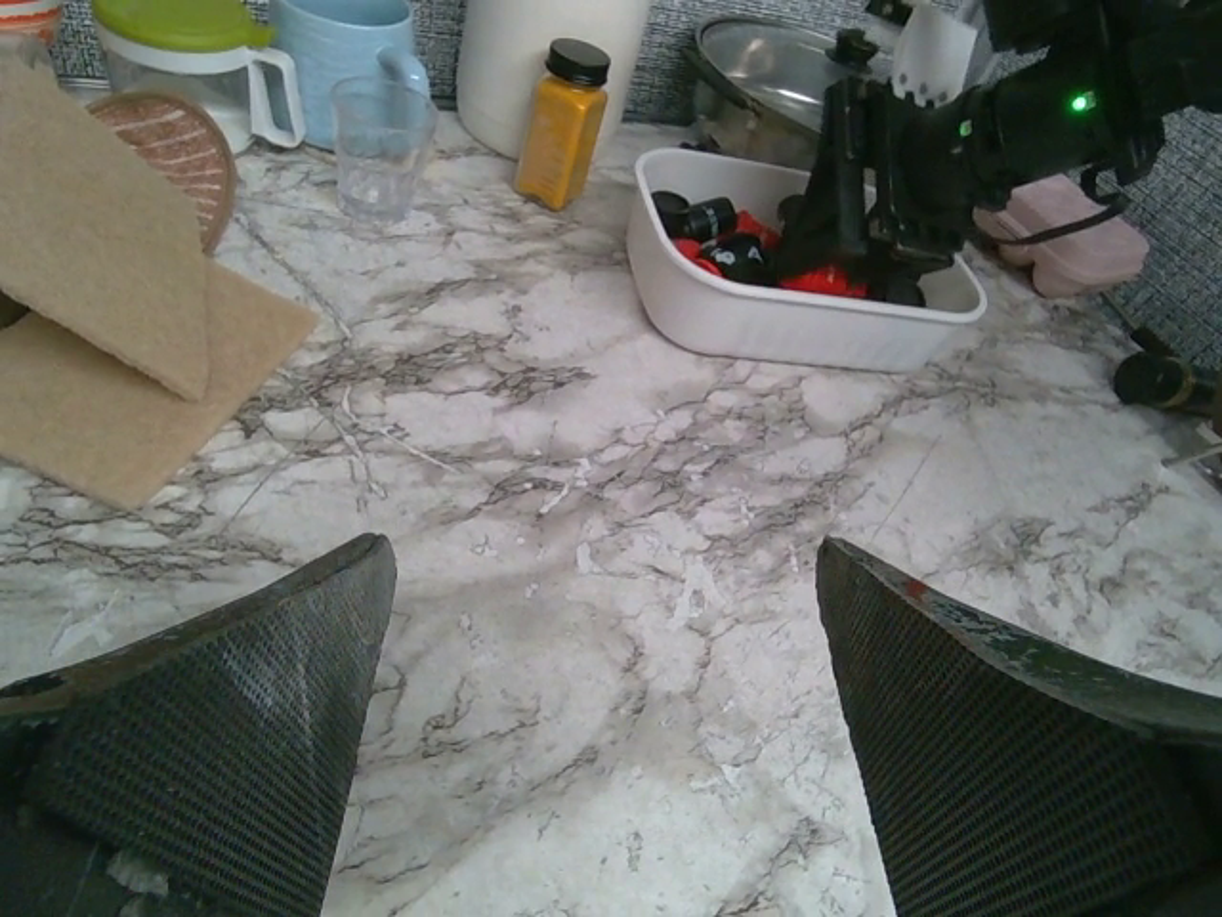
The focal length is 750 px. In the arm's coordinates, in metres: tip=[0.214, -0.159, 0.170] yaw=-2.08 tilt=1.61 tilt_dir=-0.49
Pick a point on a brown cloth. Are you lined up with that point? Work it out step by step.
Brown cloth: pixel (142, 344)
Going straight down, the gripper lands at: (469, 813)
Gap right in the picture ≈ -0.165 m
Gap up in the picture ≈ 0.158 m
Picture right, in the arm's axes = (cos(yaw), sin(yaw)) = (cos(-2.08), sin(-2.08)) = (-0.487, -0.873)
Picture up, in the arm's axes = (-sin(yaw), cos(yaw)) = (0.873, -0.487)
Move = gap right × picture right + gap up × picture up = -0.165 × (-0.487, -0.873) + 0.158 × (0.873, -0.487) = (0.218, 0.067) m
Target = tip + move = (0.214, -0.159) + (0.218, 0.067) = (0.432, -0.092) m
Distance to move = √(0.218² + 0.067²) = 0.228 m
Lined up (within 0.02 m)? 0.228 ≥ 0.02, so no
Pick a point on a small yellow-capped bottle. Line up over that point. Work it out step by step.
Small yellow-capped bottle: pixel (569, 96)
Going straight down, the gripper lands at: (469, 813)
Gap right in the picture ≈ -0.001 m
Gap up in the picture ≈ 0.424 m
Picture right, in the arm's axes = (cos(yaw), sin(yaw)) = (cos(-2.08), sin(-2.08)) = (-0.487, -0.873)
Picture up, in the arm's axes = (-sin(yaw), cos(yaw)) = (0.873, -0.487)
Move = gap right × picture right + gap up × picture up = -0.001 × (-0.487, -0.873) + 0.424 × (0.873, -0.487) = (0.371, -0.206) m
Target = tip + move = (0.214, -0.159) + (0.371, -0.206) = (0.585, -0.365) m
Distance to move = √(0.371² + (-0.206)²) = 0.424 m
Lined up before moving (within 0.02 m)? 0.424 ≥ 0.02, so no
